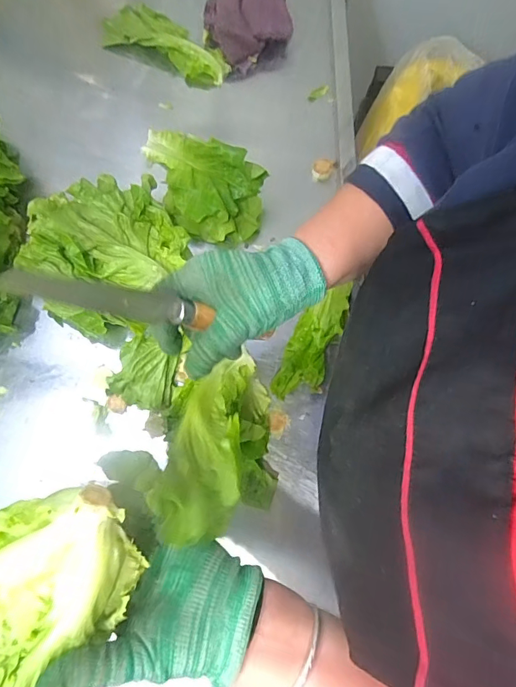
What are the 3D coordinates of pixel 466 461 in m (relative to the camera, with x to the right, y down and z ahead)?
(0.097, 0.055, 0.207)

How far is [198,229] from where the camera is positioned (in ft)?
1.610

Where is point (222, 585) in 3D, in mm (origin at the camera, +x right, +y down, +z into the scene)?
(-22, 148, 271)

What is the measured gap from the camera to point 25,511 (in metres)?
0.251

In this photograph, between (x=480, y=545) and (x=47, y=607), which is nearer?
(x=480, y=545)

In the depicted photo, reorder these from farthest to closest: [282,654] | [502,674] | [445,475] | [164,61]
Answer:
1. [164,61]
2. [282,654]
3. [445,475]
4. [502,674]

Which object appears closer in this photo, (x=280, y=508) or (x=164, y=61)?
(x=280, y=508)

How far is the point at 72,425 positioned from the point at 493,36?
120.9 centimetres

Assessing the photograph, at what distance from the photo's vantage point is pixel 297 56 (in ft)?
1.944

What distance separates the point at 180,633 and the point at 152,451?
0.698 feet

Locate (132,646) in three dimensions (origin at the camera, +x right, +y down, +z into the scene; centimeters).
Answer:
(-7.0, 16.9, 24.7)

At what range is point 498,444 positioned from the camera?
0.200 metres

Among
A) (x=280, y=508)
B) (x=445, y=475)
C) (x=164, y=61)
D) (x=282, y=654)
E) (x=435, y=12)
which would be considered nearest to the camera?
(x=445, y=475)

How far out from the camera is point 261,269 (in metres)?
0.302

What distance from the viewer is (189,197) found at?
0.488 metres

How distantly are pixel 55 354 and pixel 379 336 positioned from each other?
0.351 metres

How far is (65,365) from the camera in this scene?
0.465 m

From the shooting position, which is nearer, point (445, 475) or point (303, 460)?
point (445, 475)

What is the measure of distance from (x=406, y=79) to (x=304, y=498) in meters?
0.663

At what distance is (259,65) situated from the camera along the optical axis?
589 millimetres

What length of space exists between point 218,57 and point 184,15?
17.3 centimetres

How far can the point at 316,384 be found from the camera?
1.521ft

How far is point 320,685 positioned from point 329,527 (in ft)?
0.277
